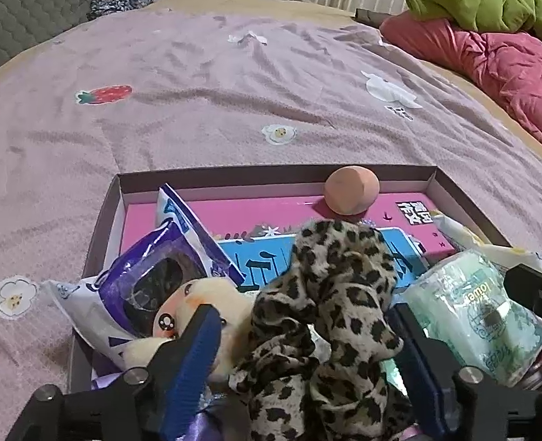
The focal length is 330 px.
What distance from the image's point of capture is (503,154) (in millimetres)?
415

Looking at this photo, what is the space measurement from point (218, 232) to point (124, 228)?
2.89 inches

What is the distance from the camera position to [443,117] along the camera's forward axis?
469 millimetres

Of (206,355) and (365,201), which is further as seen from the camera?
(365,201)

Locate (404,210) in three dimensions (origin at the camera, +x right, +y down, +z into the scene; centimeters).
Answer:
(12.4, -1.0, 29.0)

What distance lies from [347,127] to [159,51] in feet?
1.187

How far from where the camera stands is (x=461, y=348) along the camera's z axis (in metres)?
0.129

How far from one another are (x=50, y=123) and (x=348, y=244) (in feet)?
1.229

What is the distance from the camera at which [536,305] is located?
0.365ft

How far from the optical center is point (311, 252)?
10.7 cm

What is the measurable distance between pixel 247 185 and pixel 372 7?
2806 mm

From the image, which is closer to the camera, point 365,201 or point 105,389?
point 105,389

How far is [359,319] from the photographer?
0.087 metres

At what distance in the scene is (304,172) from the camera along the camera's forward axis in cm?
27.8

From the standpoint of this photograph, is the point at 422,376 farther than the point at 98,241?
No

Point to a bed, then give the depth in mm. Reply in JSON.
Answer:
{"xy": [200, 106], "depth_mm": 374}

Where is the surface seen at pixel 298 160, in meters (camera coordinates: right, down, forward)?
(0.027, -0.059, 0.322)

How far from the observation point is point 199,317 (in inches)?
4.15
